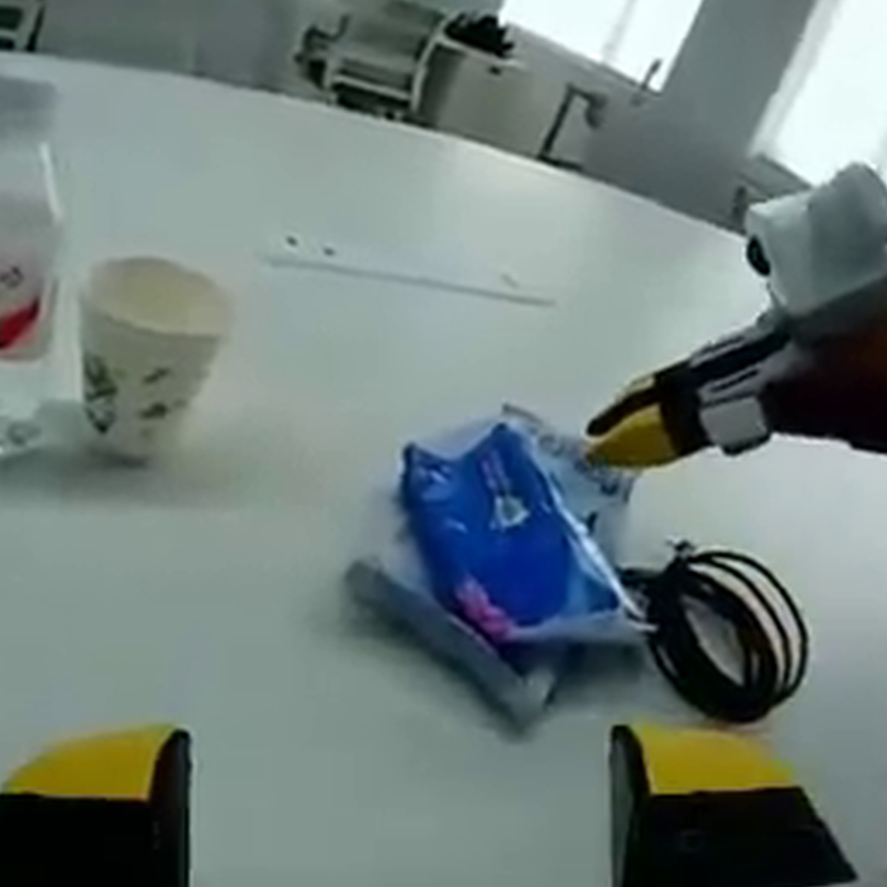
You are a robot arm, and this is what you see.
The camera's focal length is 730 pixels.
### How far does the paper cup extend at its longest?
9.2 centimeters

